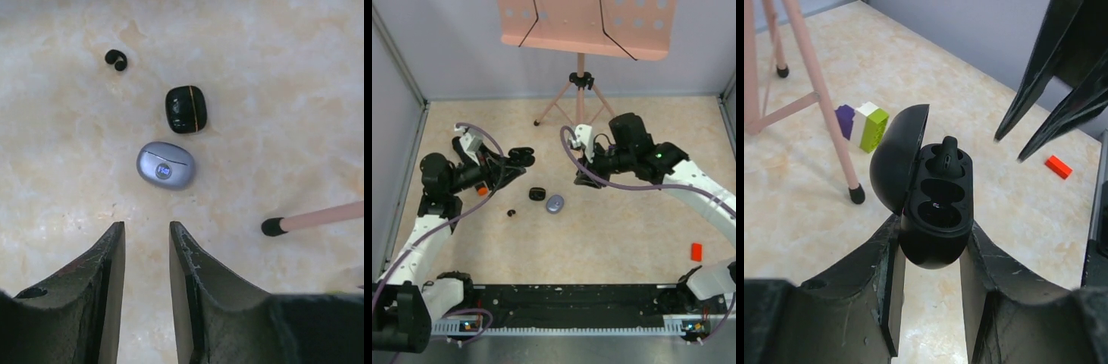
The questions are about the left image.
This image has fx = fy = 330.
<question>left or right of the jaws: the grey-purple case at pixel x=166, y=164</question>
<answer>right</answer>
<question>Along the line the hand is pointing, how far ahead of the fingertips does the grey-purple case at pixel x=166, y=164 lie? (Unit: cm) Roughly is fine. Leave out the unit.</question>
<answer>16</answer>
